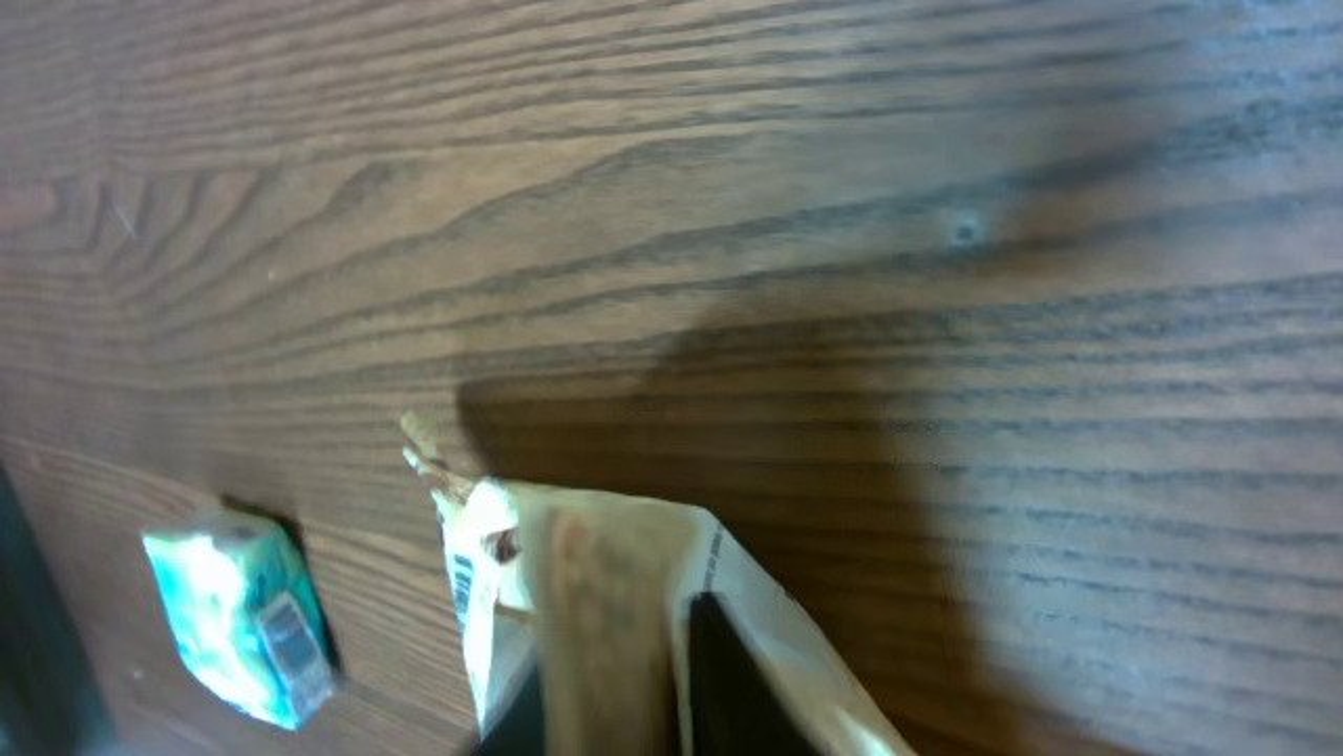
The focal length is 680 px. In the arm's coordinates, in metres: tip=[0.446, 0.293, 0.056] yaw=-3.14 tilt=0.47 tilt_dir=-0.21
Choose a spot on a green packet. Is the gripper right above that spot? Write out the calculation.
Green packet: pixel (225, 559)
Spot straight below the gripper: (792, 454)
Gap right in the image ≈ -0.184 m
Gap up in the image ≈ -0.069 m
Image right, in the arm's axes = (cos(yaw), sin(yaw)) = (cos(-3.14), sin(-3.14)) = (-1.000, -0.002)
Image up, in the arm's axes = (-sin(yaw), cos(yaw)) = (0.002, -1.000)
Move = gap right * image right + gap up * image up = -0.184 * (-1.000, -0.002) + (-0.069) * (0.002, -1.000) = (0.184, 0.069) m
Goal = tip + move = (0.446, 0.293) + (0.184, 0.069) = (0.630, 0.362) m
Length of the move = sqrt(0.184^2 + 0.069^2) = 0.197 m
Lined up (within 0.02 m)? 0.197 >= 0.02, so no
